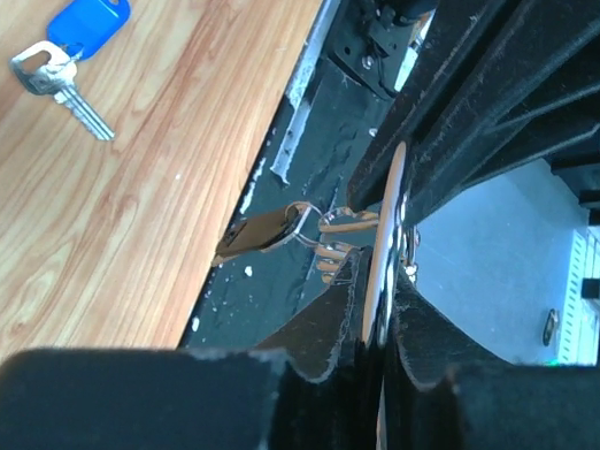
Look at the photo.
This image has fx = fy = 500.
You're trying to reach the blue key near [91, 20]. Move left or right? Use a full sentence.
Aligning the TCP with the blue key near [91, 20] requires a shift to the left.

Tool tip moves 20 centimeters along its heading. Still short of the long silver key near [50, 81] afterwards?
no

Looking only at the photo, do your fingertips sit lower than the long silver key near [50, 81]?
Yes.

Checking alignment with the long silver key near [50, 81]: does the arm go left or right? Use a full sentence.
The side of the gripper that the long silver key near [50, 81] is on is the left.

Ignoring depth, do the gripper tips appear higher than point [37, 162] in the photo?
No.

